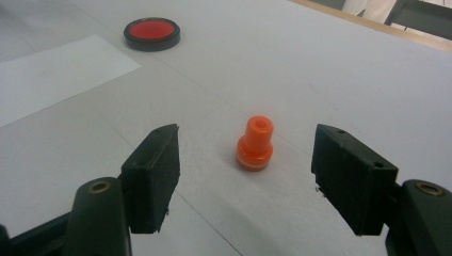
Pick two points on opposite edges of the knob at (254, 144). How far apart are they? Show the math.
True size ≈ 4.1 cm
Opposite edges: (253, 171), (256, 115)
Apparent size = √((256 − 253)² + (171 − 115)²) = 56 px
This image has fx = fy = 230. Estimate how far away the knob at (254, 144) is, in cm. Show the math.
Depth = focal length × true size / apparent size = 230 × 4.1 / 56 = 16.8 cm
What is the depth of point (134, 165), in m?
0.068
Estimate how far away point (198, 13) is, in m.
0.366
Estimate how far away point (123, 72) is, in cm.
24.8
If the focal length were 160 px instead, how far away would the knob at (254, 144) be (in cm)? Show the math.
Depth = focal length × true size / apparent size = 160 × 4.1 / 56 = 11.7 cm
